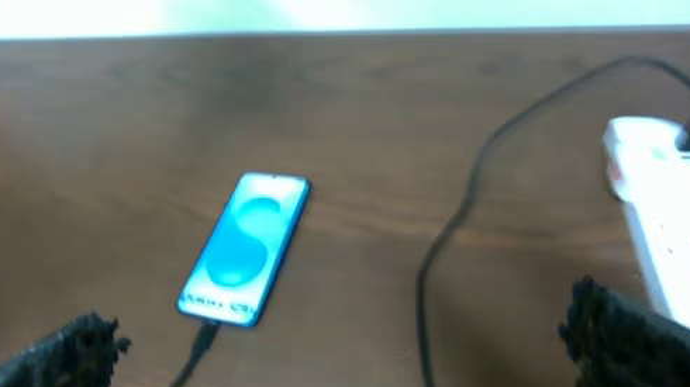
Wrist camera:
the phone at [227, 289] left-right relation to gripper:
Left
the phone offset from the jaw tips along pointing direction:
236 millimetres
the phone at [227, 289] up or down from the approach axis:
Down
